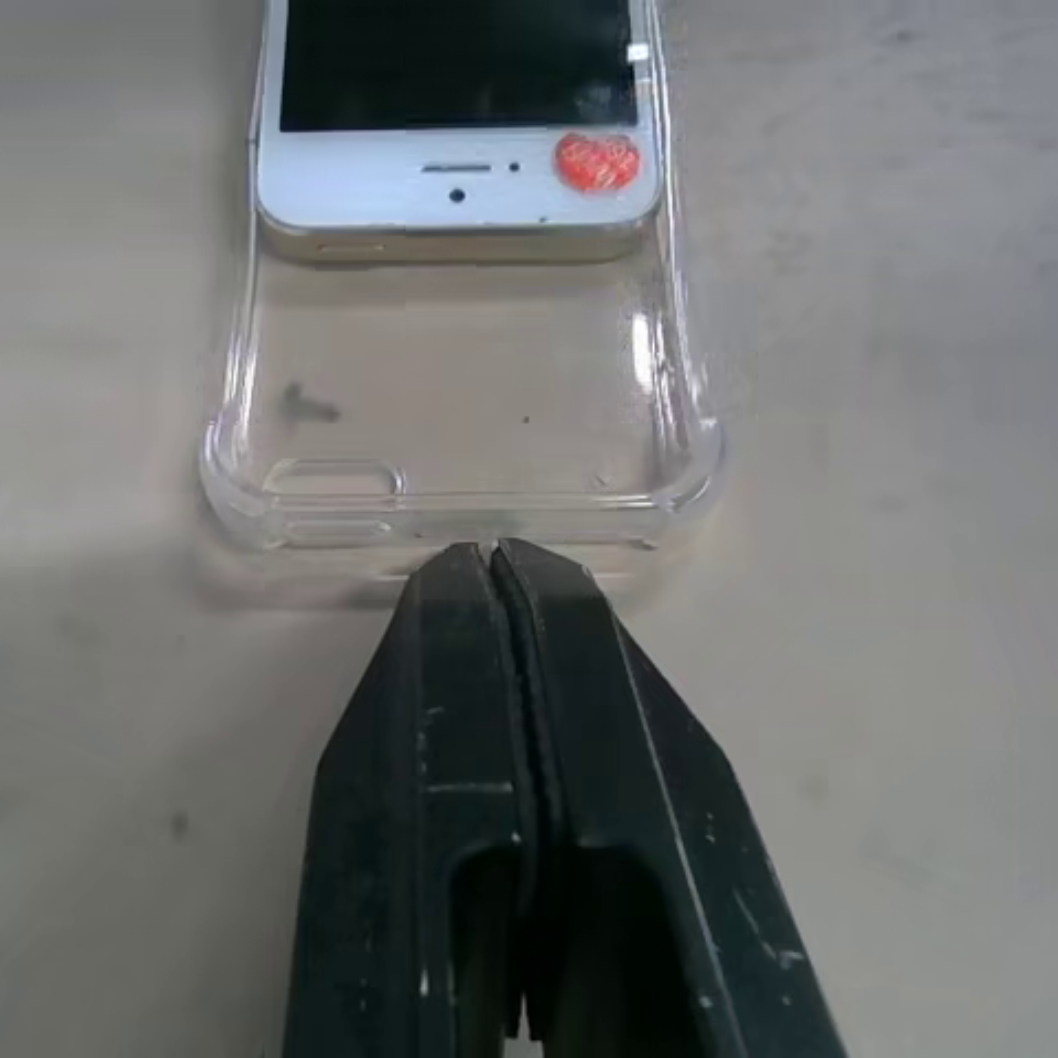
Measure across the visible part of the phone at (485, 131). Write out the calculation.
Physical size ≈ 5.5 cm
Endpoints: (256, 131), (660, 131)
Apparent size = 660 - 256 = 404 px
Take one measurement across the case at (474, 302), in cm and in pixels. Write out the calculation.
Physical size ≈ 6.2 cm
Endpoints: (230, 339), (683, 271)
Apparent size = √((683 - 230)² + (339 - 271)²) = 458 px
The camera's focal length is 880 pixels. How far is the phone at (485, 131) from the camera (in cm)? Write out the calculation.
Depth = focal length · physical size / apparent size = 880 · 5.5 / 404 = 12.0 cm
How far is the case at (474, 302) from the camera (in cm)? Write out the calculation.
Depth = focal length · physical size / apparent size = 880 · 6.2 / 458 = 11.9 cm
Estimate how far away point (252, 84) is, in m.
0.131
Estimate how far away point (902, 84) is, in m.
0.128
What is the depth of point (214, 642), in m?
0.106
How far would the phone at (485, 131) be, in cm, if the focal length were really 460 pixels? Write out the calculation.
Depth = focal length · physical size / apparent size = 460 · 5.5 / 404 = 6.3 cm
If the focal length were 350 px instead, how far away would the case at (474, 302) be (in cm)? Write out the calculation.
Depth = focal length · physical size / apparent size = 350 · 6.2 / 458 = 4.7 cm
